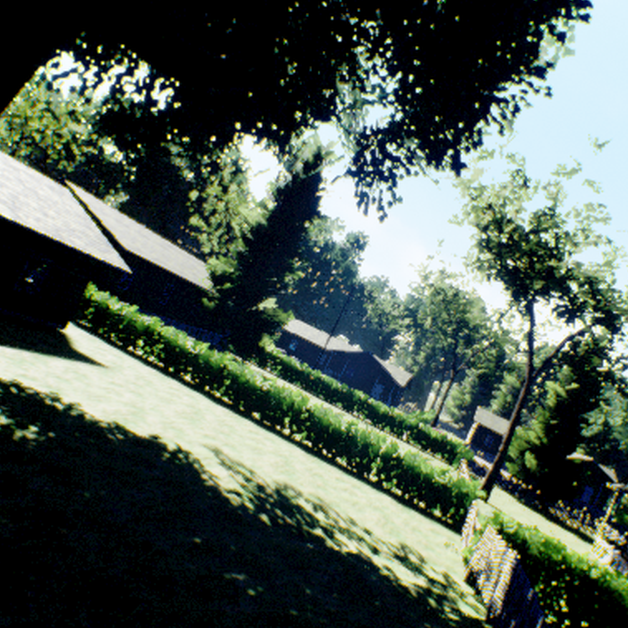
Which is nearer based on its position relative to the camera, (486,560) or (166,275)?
(486,560)

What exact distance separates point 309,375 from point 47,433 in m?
39.2

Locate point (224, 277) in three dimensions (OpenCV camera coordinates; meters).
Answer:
(-7.13, -2.97, 43.59)

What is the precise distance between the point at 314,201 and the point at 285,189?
2585 millimetres

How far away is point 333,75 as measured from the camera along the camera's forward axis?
16.0m

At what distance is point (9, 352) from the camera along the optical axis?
1694cm

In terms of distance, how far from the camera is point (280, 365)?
51.5 metres

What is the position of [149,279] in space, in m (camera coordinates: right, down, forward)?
(-11.57, -2.50, 38.78)

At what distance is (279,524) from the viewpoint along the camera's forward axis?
1291cm

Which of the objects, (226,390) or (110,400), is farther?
(226,390)

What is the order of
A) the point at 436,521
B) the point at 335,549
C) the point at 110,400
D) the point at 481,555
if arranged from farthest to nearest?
1. the point at 436,521
2. the point at 110,400
3. the point at 481,555
4. the point at 335,549

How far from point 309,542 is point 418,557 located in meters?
5.34

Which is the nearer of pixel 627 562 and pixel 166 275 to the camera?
pixel 627 562

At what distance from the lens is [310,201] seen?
147 ft

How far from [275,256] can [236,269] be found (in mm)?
3590

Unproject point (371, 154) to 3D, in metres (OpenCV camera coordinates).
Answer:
(2.01, -5.43, 18.00)

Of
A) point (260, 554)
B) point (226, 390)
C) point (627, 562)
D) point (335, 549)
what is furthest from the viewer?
point (627, 562)

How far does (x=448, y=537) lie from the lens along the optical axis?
19.4m

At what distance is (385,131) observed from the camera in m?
16.8

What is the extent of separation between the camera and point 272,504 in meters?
14.1

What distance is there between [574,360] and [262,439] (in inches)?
856

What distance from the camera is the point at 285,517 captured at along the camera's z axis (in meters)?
13.6

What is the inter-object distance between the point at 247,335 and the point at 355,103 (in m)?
27.3
